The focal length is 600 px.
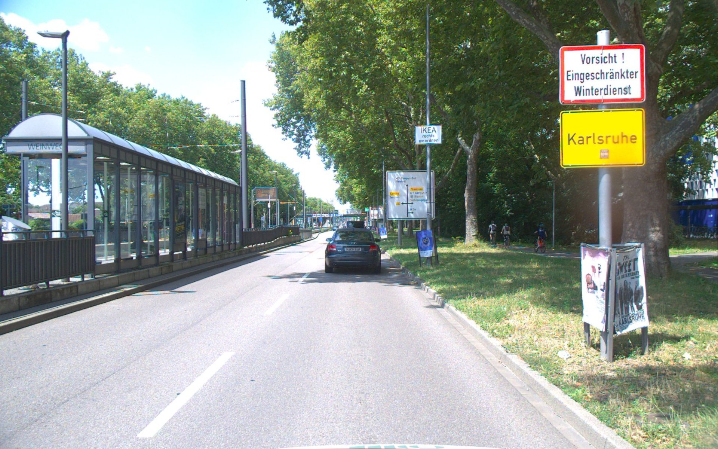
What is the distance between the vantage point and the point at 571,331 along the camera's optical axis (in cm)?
832

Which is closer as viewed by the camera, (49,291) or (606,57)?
(606,57)

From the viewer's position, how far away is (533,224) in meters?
62.0

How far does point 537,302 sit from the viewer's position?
11.2 metres

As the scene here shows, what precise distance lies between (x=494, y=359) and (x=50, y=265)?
26.0ft

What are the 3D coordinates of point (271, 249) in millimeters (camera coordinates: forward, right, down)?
(37989, -5858, 1700)

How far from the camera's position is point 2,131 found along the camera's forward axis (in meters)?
43.2

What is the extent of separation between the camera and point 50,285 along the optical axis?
421 inches

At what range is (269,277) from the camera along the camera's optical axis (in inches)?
751

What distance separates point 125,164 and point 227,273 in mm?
6408

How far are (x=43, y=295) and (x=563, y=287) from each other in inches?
415

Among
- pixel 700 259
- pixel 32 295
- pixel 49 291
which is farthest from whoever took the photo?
pixel 700 259

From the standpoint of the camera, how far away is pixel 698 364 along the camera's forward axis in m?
6.42

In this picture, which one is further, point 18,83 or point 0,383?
point 18,83

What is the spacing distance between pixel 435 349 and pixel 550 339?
148 centimetres

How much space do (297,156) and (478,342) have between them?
42.2 meters

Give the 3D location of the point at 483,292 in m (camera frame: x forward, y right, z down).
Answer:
(12.92, 2.54, 1.46)

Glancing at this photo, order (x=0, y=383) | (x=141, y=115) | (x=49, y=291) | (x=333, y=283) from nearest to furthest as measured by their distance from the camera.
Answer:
(x=0, y=383), (x=49, y=291), (x=333, y=283), (x=141, y=115)

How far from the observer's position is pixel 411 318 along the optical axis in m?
10.6

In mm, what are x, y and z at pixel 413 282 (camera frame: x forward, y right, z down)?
(17621, 1402, 1705)

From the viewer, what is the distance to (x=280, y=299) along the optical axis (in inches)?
524

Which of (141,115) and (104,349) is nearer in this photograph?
(104,349)

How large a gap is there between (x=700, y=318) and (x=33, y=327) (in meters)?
10.3
